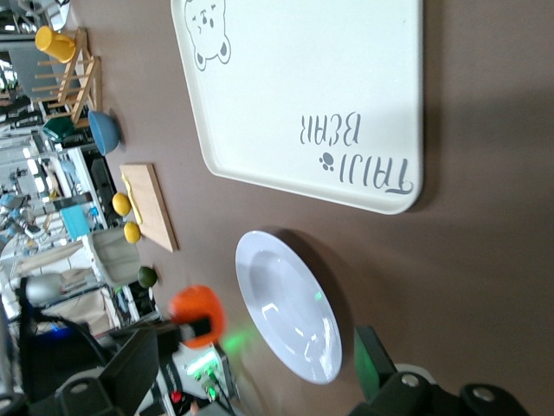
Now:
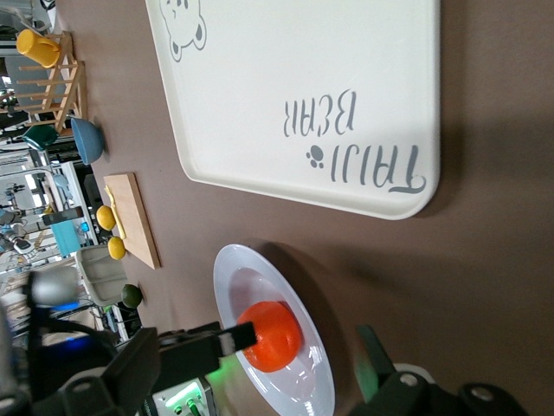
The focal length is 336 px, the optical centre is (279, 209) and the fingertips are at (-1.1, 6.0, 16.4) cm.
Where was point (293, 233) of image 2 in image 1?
[306, 223]
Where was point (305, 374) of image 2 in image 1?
[316, 339]
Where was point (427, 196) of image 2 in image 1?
[414, 197]
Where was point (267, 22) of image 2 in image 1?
[287, 50]
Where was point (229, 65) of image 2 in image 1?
[252, 80]
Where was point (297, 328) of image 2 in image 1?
[311, 300]
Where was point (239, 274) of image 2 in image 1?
[259, 256]
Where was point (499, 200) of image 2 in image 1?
[464, 201]
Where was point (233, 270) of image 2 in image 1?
[254, 253]
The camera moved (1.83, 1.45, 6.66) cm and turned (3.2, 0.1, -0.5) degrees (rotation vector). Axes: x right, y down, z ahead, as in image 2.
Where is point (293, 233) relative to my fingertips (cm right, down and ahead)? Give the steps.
In image 1: (306, 223)
Lens distortion: small, but the shift is too small to rely on once the turn is undone
Depth ≈ 33.6 cm
Right of the camera = (x − centre x) × depth ÷ focal length = (293 − 279) × 33.6 ÷ 336 = 1.4 cm
Down from the camera = (y − centre y) × depth ÷ focal length = (233 − 209) × 33.6 ÷ 336 = 2.4 cm
From the fingertips = (right, down, depth) − fingertips = (1.4, 2.4, 33.6) − (-1.1, 6.0, 16.4) = (2.5, -3.6, 17.2) cm
Would the fingertips close on that exact spot? no
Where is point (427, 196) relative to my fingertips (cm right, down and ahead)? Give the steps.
In image 1: (414, 197)
Lens distortion: small
Corrected for the turn = (414, 197) rotated by (-3.2, -0.1, 0.5) degrees = (413, 217)
Shift in y = 217 − 196 = 21 px
Pixels from centre = 217 − 209 = 8 px
Depth = (focal length × move down − pixels from centre × move ahead) ÷ shift = (336 × 1.45 − 8 × 6.66) ÷ 21 = (487.2 − 53.28) ÷ 21 = 433.92 ÷ 21 = 20.7 cm
Right of the camera = (x − centre x) × depth ÷ focal length = (427 − 279) × 20.7 ÷ 336 = 9.1 cm
Down from the camera = (y − centre y) × depth ÷ focal length = (196 − 209) × 20.7 ÷ 336 = -0.8 cm
From the fingertips = (right, down, depth) − fingertips = (9.1, -0.8, 20.7) − (-1.1, 6.0, 16.4) = (10.2, -6.8, 4.3) cm
Would the fingertips close on that exact spot? no
